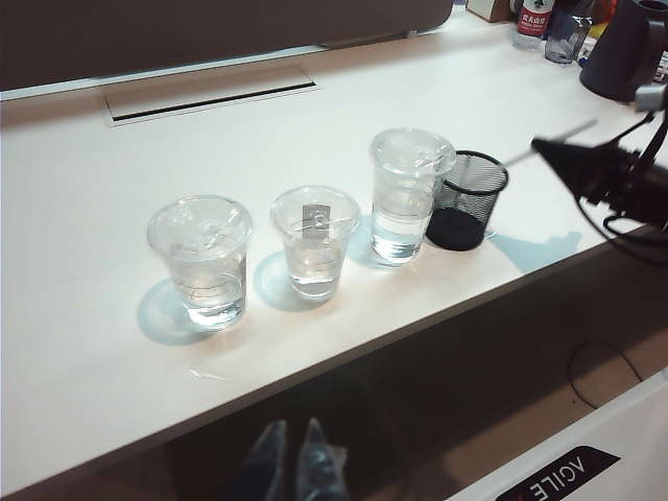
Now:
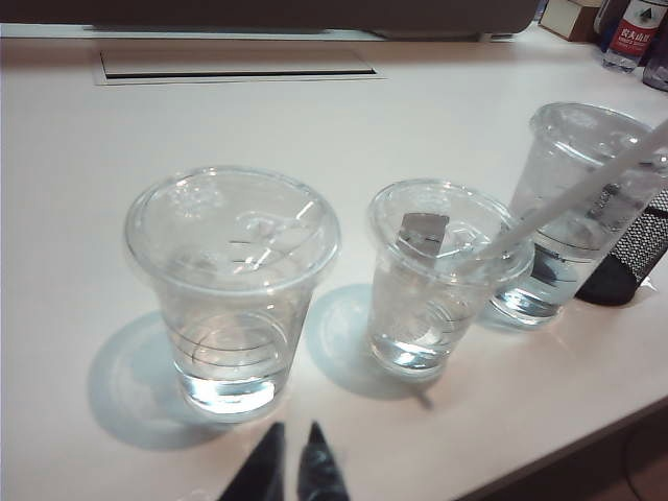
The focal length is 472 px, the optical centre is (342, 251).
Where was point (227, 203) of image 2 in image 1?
[194, 217]
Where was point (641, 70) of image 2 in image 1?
[544, 45]
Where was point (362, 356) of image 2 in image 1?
[288, 290]
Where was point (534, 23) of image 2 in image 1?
[461, 9]
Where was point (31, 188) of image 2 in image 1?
[82, 210]
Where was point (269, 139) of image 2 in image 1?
[233, 154]
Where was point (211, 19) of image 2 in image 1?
[184, 57]
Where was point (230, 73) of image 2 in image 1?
[202, 102]
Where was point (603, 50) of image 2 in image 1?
[516, 30]
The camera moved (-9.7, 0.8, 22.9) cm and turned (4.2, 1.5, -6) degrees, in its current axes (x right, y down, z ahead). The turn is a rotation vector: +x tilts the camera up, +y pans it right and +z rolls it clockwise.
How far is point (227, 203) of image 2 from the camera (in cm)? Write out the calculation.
Same point in image 1: (194, 217)
Lens distortion: small
Corrected for the turn = (194, 217) rotated by (-4.2, -1.5, 6) degrees = (184, 235)
Shift in x = 184 - 227 = -43 px
Pixels from centre = 184 - 342 = -158 px
Depth = (focal length * move right - pixels from centre * move ahead) / shift = (472 * (-9.7) - (-158) * 22.9) / (-43) = (-4578.4 - (-3618.2)) / (-43) = -960.2 / (-43) = 22.3 cm
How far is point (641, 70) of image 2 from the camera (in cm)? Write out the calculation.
Same point in image 1: (544, 45)
Lens distortion: small
Corrected for the turn = (544, 45) rotated by (-4.2, -1.5, 6) degrees = (542, 107)
Shift in x = 542 - 641 = -99 px
Pixels from centre = 542 - 342 = 200 px
Depth = (focal length * move right - pixels from centre * move ahead) / shift = (472 * (-9.7) - 200 * 22.9) / (-99) = (-4578.4 - 4580) / (-99) = -9158.4 / (-99) = 92.5 cm
